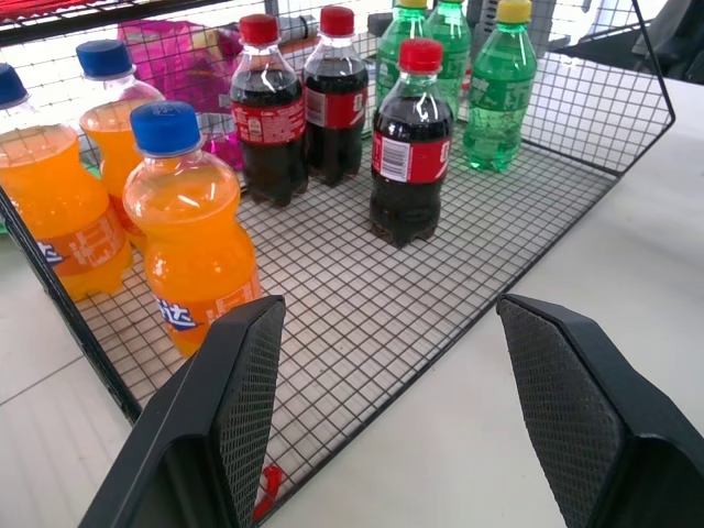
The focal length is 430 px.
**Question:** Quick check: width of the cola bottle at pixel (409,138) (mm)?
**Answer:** 57 millimeters

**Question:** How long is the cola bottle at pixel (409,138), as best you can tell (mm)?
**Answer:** 160 millimeters

